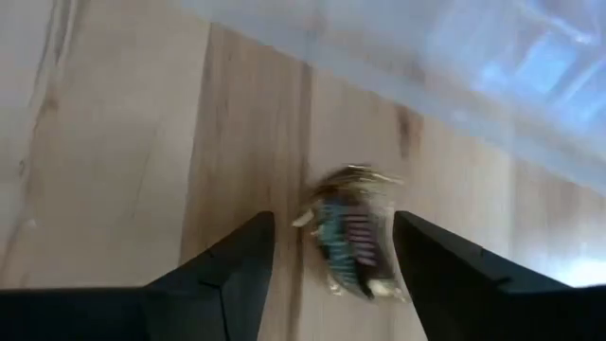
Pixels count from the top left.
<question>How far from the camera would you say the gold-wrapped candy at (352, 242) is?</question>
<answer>Estimated at 104 millimetres.</answer>
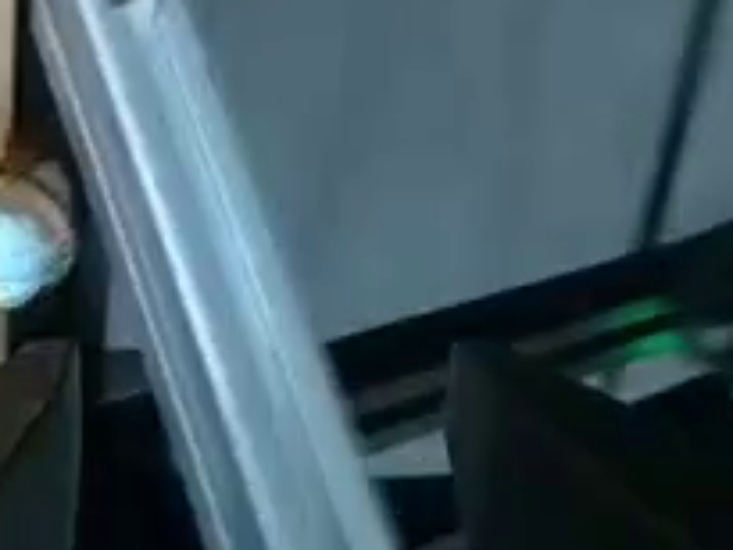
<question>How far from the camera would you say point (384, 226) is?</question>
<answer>Estimated at 263 millimetres.</answer>
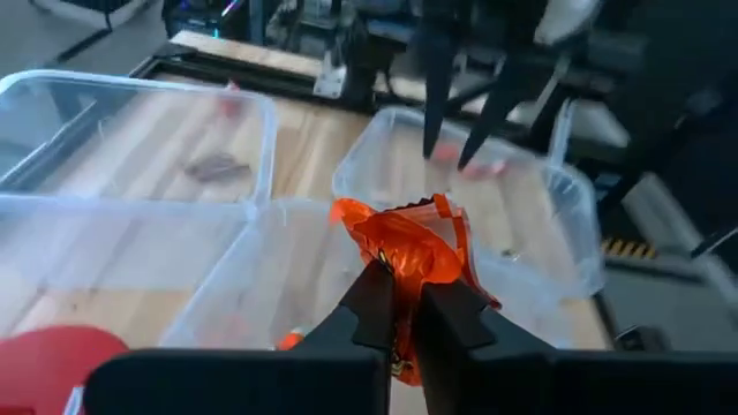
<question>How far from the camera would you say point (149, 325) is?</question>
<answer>Estimated at 363 millimetres.</answer>
